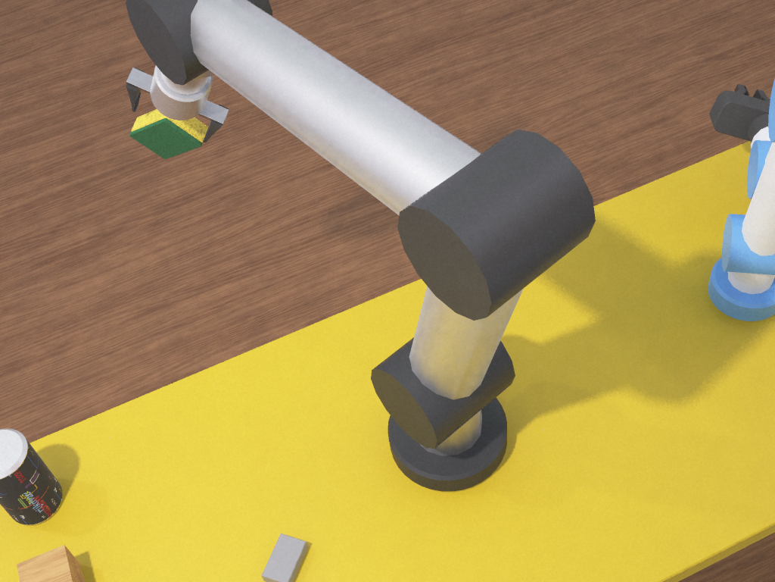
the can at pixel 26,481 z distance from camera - 44.7 inches
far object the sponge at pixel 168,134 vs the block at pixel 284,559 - the sponge
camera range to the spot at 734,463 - 45.9 inches
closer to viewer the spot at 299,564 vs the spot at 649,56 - the spot at 299,564
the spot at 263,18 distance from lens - 39.6 inches
